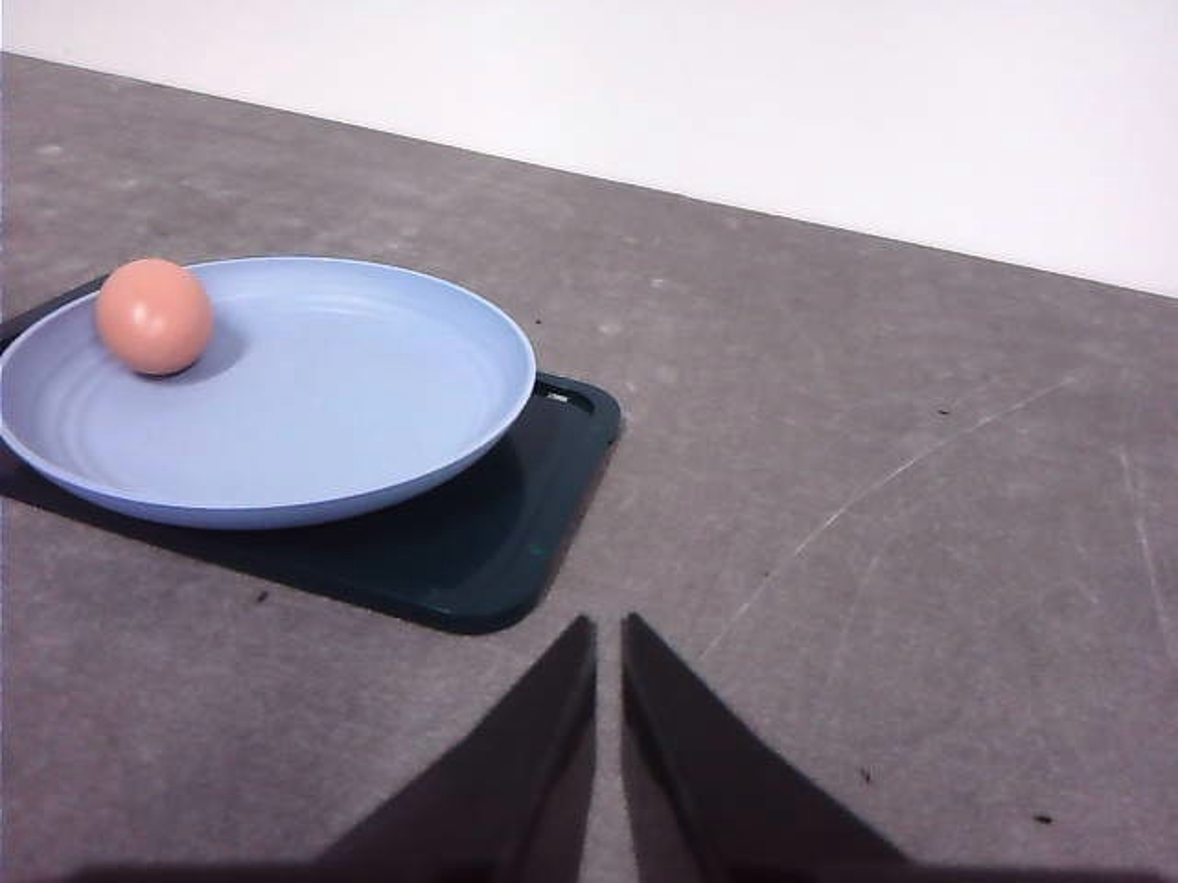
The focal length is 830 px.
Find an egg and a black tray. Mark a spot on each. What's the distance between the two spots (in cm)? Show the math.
Egg: at (153, 311), depth ~ 33.5 cm
Black tray: at (455, 560), depth ~ 29.2 cm
Offset in the image plane ~ 15.9 cm
Depth offset = 33.5 - 29.2 = 4.3 cm
Straight-line distance = sqrt(offset in the image plane**2 + depth offset**2) = sqrt(15.9**2 + 4.3**2) = 16.5 cm
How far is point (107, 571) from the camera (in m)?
0.269
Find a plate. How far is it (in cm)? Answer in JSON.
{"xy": [350, 385], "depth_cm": 37.0}
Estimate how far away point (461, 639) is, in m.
0.269
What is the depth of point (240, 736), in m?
0.228
